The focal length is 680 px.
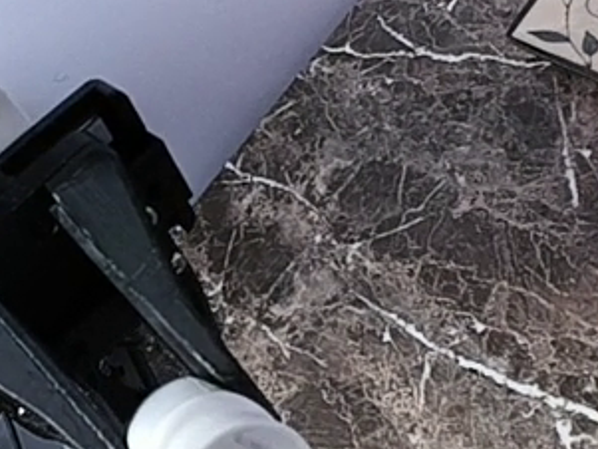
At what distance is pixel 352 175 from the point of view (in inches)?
22.89

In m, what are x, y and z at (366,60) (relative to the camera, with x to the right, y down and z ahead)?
(0.068, -0.158, 0.649)

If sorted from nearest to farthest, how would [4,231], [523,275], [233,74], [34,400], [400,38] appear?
[34,400] → [4,231] → [523,275] → [400,38] → [233,74]

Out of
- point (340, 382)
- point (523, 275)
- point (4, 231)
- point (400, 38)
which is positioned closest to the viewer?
point (4, 231)

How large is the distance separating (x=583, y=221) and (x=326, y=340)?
0.206 metres

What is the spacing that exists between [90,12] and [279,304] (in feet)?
1.100

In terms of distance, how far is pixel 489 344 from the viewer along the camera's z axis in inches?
16.65

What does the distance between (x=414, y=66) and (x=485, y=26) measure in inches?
2.97

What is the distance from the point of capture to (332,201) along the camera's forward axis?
0.583m

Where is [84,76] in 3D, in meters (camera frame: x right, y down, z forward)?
(-0.211, -0.147, 0.640)

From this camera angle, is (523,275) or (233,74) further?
(233,74)

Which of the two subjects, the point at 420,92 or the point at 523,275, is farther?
the point at 420,92

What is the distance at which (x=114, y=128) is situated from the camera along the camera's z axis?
0.623 feet

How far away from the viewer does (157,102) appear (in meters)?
0.688

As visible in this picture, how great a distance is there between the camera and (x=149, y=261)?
0.153 metres

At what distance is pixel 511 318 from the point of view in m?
0.422

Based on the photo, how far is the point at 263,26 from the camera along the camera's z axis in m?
0.714

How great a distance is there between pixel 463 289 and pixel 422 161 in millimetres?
125

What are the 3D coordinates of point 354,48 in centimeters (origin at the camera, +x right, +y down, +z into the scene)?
(5.9, -17.6, 67.3)

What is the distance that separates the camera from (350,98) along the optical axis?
638 millimetres

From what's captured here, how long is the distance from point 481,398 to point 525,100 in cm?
22.9

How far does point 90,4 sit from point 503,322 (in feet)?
1.555

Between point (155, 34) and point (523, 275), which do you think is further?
point (155, 34)
